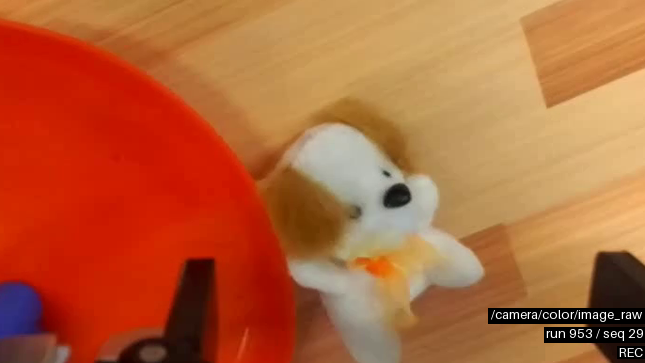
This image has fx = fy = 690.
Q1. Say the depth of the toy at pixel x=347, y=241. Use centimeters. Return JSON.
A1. {"estimate_cm": 20.7}

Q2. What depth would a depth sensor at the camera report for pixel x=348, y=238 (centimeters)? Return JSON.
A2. {"estimate_cm": 20.7}

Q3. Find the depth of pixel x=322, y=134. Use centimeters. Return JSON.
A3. {"estimate_cm": 20.7}

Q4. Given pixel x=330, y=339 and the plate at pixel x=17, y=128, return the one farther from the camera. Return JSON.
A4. {"estimate": "pixel x=330, y=339"}

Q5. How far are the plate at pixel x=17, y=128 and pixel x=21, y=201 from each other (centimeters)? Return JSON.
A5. {"estimate_cm": 2.5}

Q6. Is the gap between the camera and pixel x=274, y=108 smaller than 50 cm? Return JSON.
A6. {"estimate": true}

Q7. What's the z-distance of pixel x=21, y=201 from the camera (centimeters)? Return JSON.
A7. {"estimate_cm": 22.2}

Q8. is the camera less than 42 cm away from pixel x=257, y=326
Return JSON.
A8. {"estimate": true}

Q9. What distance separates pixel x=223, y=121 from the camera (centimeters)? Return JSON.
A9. {"estimate_cm": 21.9}

